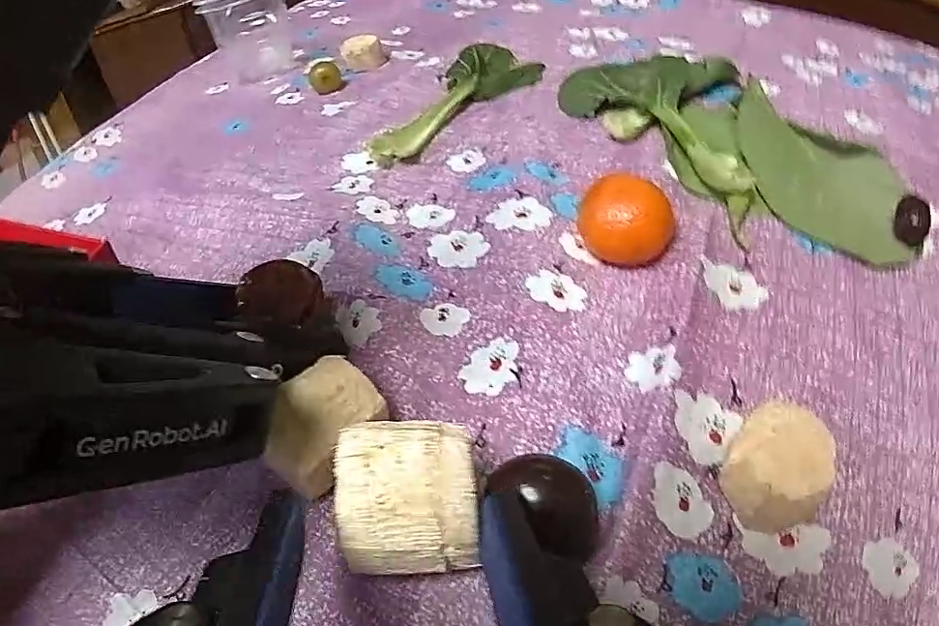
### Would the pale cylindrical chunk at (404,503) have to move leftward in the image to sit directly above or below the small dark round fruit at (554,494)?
no

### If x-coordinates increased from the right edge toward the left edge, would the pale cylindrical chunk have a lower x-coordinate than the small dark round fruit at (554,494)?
no

